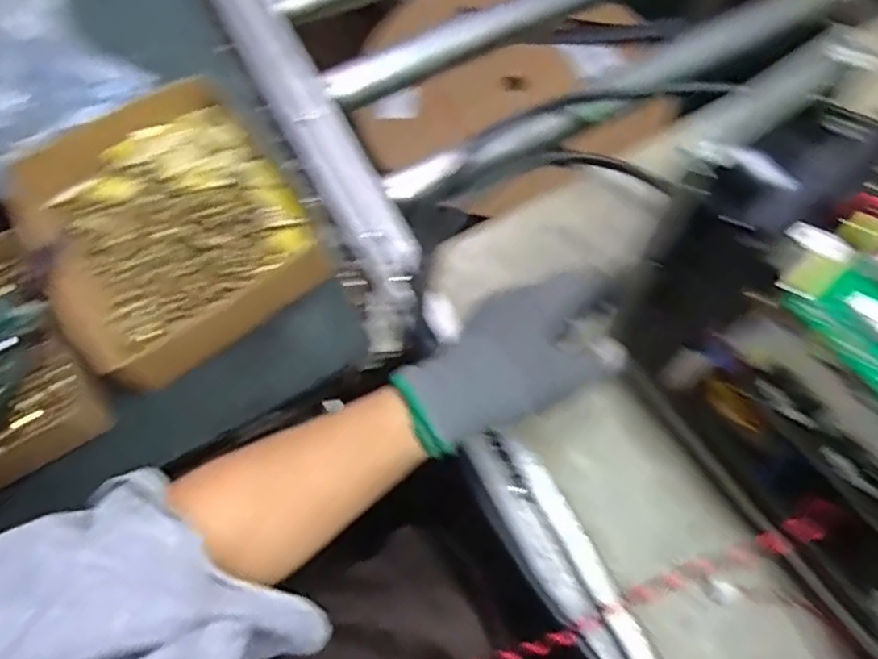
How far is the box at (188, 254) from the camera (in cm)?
49.1
